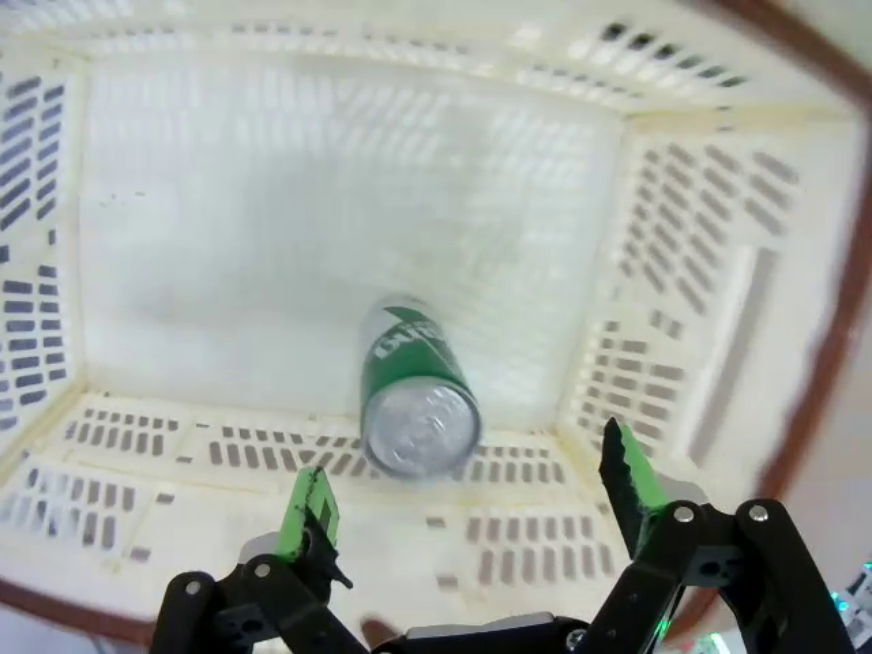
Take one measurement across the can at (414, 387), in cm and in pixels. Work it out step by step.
True size ≈ 4.7 cm
Endpoints: (361, 387), (468, 387)
Size in the image = 468 - 361 = 107 px
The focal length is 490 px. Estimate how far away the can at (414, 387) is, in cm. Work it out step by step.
Distance from the camera = focal length × true size / size in the image = 490 × 4.7 / 107 = 21.5 cm
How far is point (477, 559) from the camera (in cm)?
22.7
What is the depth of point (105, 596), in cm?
15.1
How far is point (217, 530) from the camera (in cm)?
21.1
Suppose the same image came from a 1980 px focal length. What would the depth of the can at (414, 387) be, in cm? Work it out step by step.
Distance from the camera = focal length × true size / size in the image = 1980 × 4.7 / 107 = 87.0 cm
